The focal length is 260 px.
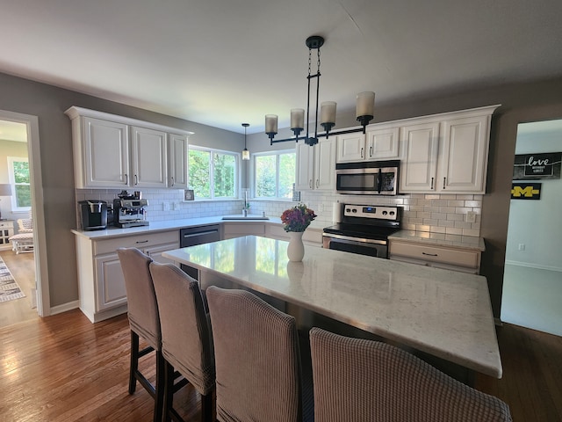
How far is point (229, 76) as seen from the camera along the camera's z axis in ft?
7.82

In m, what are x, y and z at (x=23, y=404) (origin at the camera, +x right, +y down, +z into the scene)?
(-1.66, 1.25, 1.66)

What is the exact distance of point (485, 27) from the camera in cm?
163

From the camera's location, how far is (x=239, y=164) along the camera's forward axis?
15.9ft

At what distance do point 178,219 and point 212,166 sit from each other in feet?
3.64

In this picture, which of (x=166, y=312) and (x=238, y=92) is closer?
(x=166, y=312)

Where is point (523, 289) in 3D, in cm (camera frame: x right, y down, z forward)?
(340, 110, 362)

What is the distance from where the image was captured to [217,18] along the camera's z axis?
1594mm

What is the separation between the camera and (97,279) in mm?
2584

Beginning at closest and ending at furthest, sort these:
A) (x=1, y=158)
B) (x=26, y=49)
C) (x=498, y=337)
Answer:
(x=26, y=49) → (x=498, y=337) → (x=1, y=158)

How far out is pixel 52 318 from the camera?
2707 millimetres

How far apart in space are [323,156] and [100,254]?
281 centimetres

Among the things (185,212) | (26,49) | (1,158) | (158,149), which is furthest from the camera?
(1,158)

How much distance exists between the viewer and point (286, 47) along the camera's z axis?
1.90m

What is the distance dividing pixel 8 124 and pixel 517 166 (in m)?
9.04

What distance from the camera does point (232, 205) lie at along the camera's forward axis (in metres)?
4.82

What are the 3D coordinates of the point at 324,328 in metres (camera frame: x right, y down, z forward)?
(0.26, 0.70, 1.55)

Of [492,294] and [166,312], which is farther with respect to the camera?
[492,294]

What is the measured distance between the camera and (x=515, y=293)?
3490 mm

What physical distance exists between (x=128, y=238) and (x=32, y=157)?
1187 mm

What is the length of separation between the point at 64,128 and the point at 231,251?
2.39 m

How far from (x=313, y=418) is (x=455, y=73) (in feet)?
9.13

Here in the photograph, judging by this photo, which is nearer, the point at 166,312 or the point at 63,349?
the point at 166,312
